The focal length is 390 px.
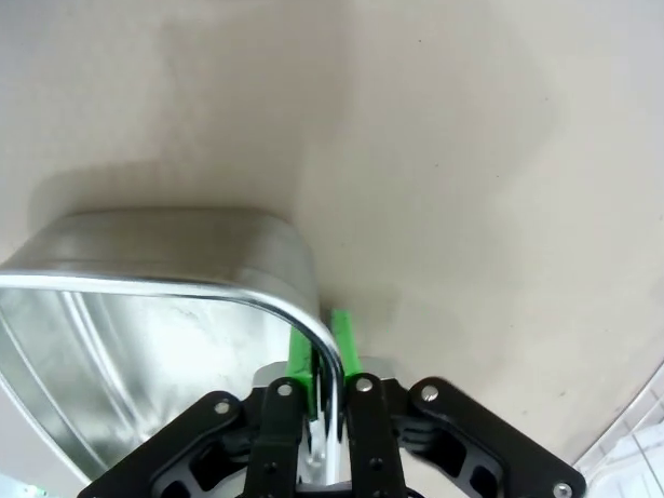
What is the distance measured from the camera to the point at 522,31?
99 millimetres

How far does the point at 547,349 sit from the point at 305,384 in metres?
0.137

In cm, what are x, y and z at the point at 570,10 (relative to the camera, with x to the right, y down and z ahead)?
(7.7, -7.7, 9.3)

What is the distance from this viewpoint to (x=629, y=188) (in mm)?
127

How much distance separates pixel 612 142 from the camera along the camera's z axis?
117mm

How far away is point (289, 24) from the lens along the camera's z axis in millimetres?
99

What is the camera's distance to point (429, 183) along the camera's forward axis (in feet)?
0.416

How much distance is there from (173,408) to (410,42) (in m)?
0.201

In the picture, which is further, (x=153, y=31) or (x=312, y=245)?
(x=312, y=245)

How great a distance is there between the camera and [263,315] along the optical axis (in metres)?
0.153

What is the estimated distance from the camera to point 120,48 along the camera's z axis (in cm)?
9.8

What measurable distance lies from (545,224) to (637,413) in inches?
9.06

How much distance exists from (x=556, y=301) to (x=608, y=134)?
7.9 centimetres

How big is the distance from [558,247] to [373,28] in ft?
0.363

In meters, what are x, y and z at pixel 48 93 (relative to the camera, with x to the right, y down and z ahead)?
(-0.098, -0.054, 0.103)

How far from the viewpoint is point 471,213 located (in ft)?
0.438

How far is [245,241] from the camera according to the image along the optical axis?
0.114 m

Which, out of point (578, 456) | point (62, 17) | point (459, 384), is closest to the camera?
point (62, 17)

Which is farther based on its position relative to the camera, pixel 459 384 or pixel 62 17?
pixel 459 384

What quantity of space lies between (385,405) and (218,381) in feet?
0.350

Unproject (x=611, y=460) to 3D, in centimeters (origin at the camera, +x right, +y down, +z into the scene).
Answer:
(21.6, 16.3, 21.5)

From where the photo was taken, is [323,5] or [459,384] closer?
[323,5]

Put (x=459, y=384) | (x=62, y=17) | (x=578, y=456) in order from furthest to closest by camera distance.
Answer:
(x=578, y=456) > (x=459, y=384) > (x=62, y=17)
